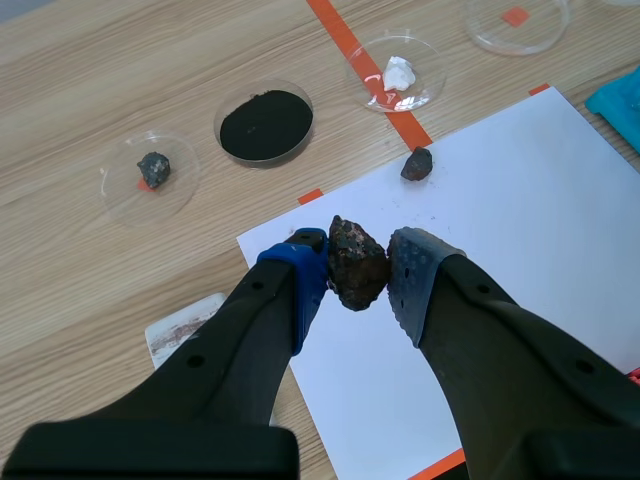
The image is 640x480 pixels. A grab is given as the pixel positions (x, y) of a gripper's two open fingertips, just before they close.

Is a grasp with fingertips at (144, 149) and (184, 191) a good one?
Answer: Yes

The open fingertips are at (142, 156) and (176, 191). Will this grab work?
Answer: Yes

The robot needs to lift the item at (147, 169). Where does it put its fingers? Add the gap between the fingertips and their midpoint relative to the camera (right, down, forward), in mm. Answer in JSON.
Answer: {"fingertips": [[131, 204], [183, 143]], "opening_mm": 71, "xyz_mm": [-143, -64, 340]}

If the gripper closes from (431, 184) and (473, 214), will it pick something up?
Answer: No

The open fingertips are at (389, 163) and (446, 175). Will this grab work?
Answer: Yes

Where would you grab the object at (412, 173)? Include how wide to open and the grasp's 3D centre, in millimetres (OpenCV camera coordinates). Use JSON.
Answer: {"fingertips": [[399, 157], [440, 181]], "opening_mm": 39, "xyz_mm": [76, -62, 312]}

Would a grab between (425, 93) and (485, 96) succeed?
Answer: No

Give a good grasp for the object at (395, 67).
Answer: [[371, 78], [427, 79]]

